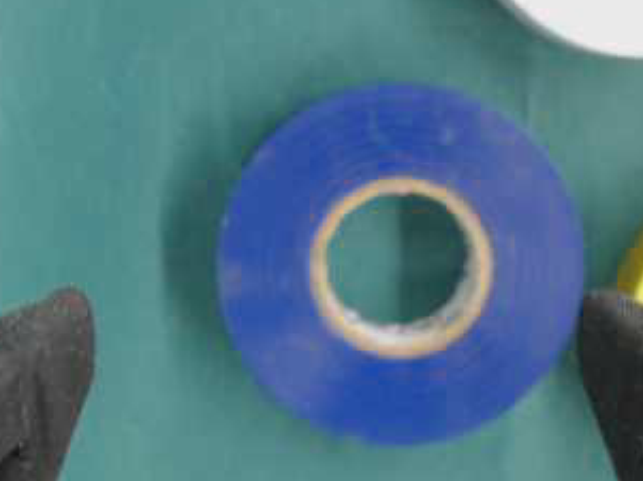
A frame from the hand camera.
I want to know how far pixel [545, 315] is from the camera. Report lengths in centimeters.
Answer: ~27.7cm.
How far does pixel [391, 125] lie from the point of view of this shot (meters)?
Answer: ~0.271m.
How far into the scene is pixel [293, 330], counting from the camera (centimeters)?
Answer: ~27.7cm.
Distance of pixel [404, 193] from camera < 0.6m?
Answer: Yep.
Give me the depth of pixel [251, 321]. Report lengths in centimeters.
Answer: ~27.6cm.
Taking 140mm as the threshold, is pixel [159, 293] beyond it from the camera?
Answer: Yep.
